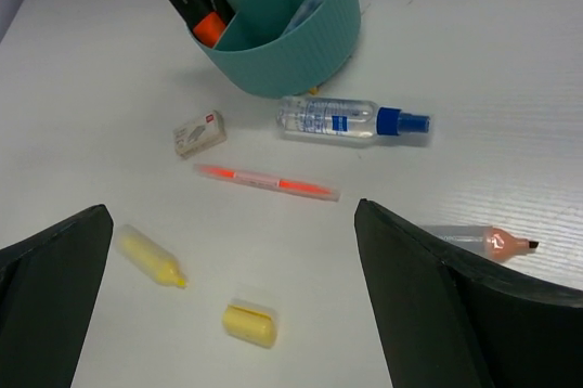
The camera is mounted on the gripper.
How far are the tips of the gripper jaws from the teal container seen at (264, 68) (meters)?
0.229 meters.

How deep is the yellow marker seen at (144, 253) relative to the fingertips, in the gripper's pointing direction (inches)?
4.3 inches.

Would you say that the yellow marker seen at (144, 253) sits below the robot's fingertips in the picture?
Yes.

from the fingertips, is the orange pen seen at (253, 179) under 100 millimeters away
No.

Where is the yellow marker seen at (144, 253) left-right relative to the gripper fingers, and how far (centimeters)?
9.1 centimeters left.

